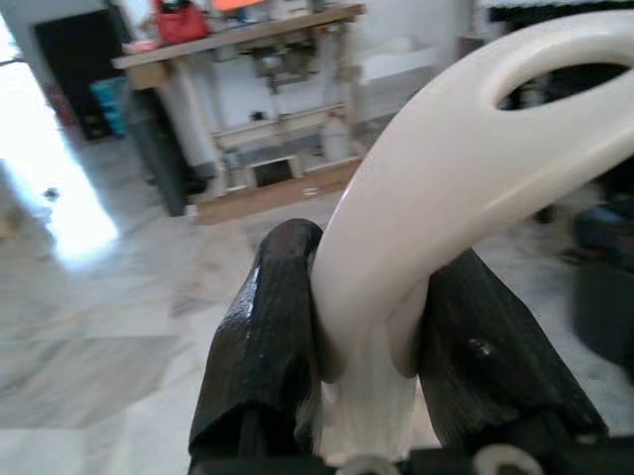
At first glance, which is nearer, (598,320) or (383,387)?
(383,387)

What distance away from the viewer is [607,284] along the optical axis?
0.803 m

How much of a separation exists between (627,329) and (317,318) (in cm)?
98.7

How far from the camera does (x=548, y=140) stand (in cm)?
7.9

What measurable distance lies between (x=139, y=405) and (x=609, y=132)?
1143mm

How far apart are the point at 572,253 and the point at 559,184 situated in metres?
0.946

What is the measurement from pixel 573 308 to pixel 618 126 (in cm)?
101.0

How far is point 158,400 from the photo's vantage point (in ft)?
3.286

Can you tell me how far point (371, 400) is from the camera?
0.080m

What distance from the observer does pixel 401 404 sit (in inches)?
3.42

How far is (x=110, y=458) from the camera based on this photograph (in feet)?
2.911

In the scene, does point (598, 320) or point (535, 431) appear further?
point (598, 320)

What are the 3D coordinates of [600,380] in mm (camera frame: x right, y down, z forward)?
(599, 311, 844)

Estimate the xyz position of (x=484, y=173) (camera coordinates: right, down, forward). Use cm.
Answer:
(3.6, -1.3, 8.6)

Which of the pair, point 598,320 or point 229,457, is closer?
point 229,457

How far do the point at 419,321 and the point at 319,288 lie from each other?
0.018 m

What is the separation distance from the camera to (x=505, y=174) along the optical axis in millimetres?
84

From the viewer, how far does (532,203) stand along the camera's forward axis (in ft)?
0.288

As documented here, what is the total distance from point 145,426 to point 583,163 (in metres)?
1.085

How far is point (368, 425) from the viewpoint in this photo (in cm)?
8.4

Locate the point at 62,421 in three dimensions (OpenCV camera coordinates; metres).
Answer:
(-0.637, 0.472, 1.004)
